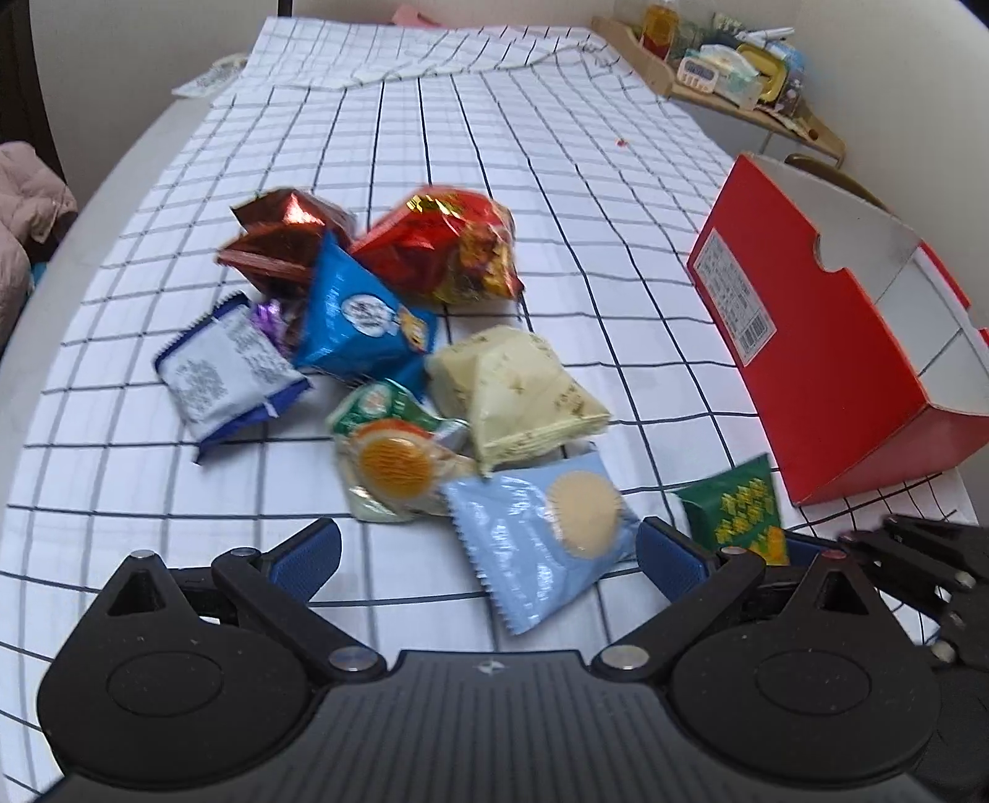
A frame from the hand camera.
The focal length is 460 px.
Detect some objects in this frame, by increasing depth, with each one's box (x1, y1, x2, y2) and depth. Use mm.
1. green snack packet: [676, 455, 789, 566]; 151 mm
2. light blue snack packet: [443, 452, 639, 634]; 165 mm
3. blue candy wrapper: [295, 232, 436, 398]; 179 mm
4. green snack packet: [326, 379, 469, 452]; 181 mm
5. clear green candy packet: [326, 379, 469, 523]; 182 mm
6. cream candy wrapper: [427, 326, 611, 476]; 185 mm
7. blue candy wrapper: [154, 293, 311, 463]; 193 mm
8. red gold candy wrapper: [349, 186, 524, 304]; 216 mm
9. brown foil candy wrapper: [216, 188, 356, 299]; 220 mm
10. purple candy wrapper: [249, 299, 291, 358]; 227 mm
11. wooden tray: [592, 17, 846, 167]; 625 mm

